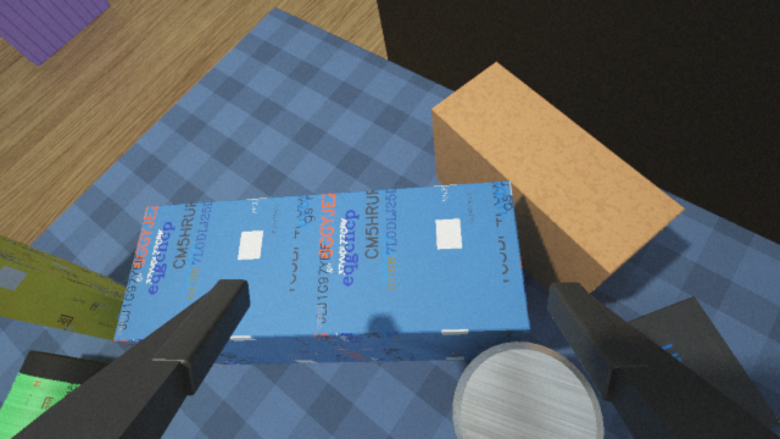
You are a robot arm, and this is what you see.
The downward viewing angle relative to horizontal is 65 degrees.
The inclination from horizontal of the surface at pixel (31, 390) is 5 degrees.
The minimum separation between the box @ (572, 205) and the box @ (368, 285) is 11 mm.
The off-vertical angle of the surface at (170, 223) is 90 degrees.
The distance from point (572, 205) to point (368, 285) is 128 mm.
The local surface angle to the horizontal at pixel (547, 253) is 90 degrees.
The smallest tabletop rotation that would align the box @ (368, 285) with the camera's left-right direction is 0 degrees.
